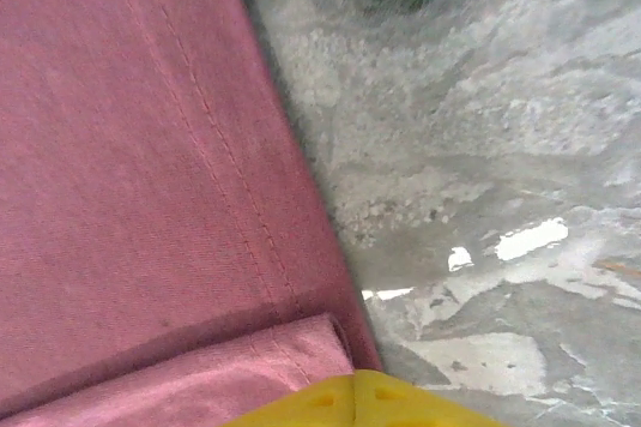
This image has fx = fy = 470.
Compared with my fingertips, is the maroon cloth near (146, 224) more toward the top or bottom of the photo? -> top
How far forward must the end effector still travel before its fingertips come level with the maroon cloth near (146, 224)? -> 2.9 centimeters
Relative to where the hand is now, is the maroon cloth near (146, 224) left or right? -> left
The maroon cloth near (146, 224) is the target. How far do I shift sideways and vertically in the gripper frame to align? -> 4.8 centimeters to the left, 2.4 centimeters up
